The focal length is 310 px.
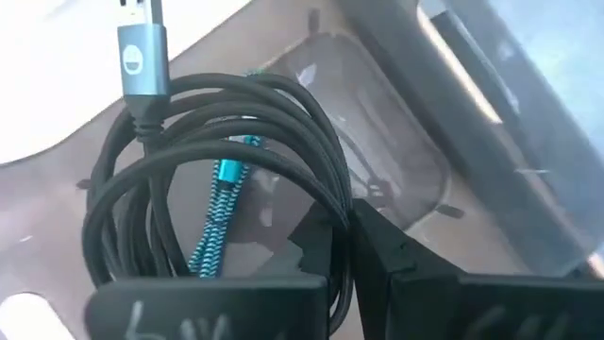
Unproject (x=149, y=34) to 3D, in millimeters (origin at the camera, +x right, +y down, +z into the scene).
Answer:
(-38, -34, 77)

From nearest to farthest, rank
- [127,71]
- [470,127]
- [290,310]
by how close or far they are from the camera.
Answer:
[290,310]
[127,71]
[470,127]

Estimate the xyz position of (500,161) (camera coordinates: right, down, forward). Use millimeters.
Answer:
(108, -4, 163)

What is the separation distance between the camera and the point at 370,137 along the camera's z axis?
0.172m

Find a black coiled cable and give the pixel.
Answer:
(247,155)

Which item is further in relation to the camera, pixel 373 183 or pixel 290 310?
pixel 373 183

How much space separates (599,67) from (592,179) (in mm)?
62

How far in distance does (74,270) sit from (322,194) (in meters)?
0.168

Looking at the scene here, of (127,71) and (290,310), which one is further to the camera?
(127,71)

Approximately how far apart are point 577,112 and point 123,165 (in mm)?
253

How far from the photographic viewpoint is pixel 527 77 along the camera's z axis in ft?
0.548

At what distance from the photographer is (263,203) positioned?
172mm

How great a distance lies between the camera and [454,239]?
6.82 inches

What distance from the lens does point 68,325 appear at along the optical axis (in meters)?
0.174

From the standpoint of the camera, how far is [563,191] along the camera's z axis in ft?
0.542

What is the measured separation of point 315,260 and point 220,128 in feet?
0.150

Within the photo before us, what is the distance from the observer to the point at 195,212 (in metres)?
0.173

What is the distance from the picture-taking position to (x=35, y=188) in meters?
0.173
